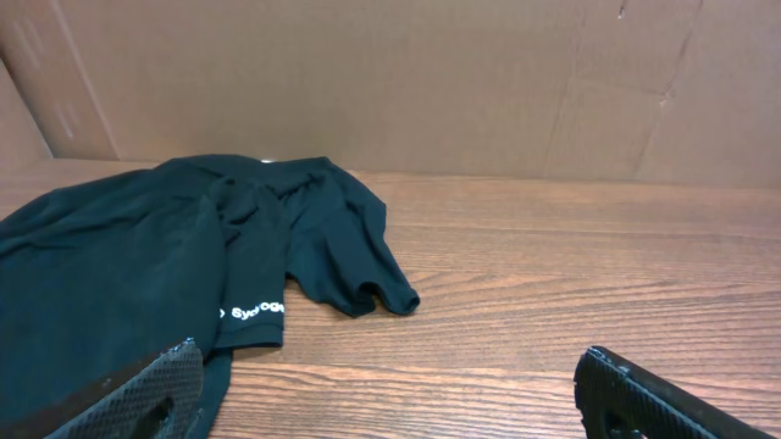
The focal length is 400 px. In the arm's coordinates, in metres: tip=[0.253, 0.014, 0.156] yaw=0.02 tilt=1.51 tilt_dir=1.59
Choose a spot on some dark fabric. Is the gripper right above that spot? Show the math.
Dark fabric: at (150, 255)
Where the gripper would land: below the image
Offset right in the image ≈ -0.225 m
Offset up in the image ≈ 0.247 m
Image right, in the arm's axes = (cos(yaw), sin(yaw)) = (cos(0.02), sin(0.02)) = (1.000, 0.020)
Image up, in the arm's axes = (-sin(yaw), cos(yaw)) = (-0.020, 1.000)
Move = offset right × image right + offset up × image up = -0.225 × (1.000, 0.020) + 0.247 × (-0.020, 1.000) = (-0.230, 0.242) m
Target = tip + move = (0.253, 0.014) + (-0.230, 0.242) = (0.023, 0.256) m
Distance to move = √((-0.230)² + 0.242²) = 0.334 m
Lined up (within 0.02 m)? 0.334 ≥ 0.02, so no
